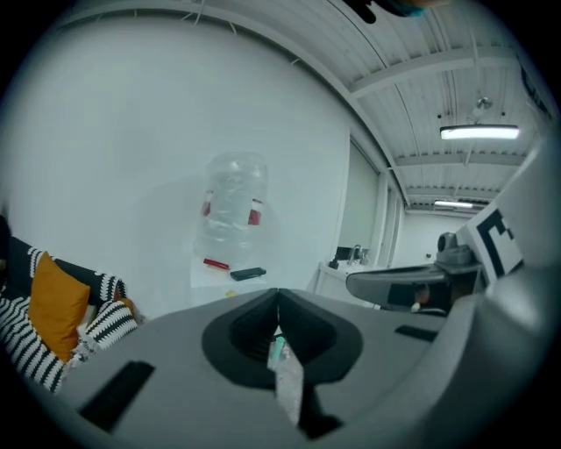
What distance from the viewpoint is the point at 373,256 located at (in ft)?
7.393

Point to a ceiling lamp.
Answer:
(479, 132)

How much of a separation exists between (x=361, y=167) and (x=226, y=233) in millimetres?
2340

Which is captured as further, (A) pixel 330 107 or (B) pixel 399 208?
(B) pixel 399 208

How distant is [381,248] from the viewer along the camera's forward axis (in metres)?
2.851

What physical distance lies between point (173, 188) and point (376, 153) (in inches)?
111.68

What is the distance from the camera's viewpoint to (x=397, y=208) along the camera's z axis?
3131mm

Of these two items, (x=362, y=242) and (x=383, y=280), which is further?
(x=362, y=242)

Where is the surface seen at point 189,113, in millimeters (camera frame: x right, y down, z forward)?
(-503, -618, 525)

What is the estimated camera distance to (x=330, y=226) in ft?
3.992

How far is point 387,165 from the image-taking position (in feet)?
7.207

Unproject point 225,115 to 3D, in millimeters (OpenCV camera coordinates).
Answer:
(-326, -656, 634)

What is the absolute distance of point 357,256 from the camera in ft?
4.635

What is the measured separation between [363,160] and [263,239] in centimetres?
224.0

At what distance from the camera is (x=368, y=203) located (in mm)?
2123

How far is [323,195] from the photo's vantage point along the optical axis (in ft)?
3.665

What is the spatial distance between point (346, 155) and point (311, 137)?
1.877 ft

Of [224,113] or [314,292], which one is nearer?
[224,113]
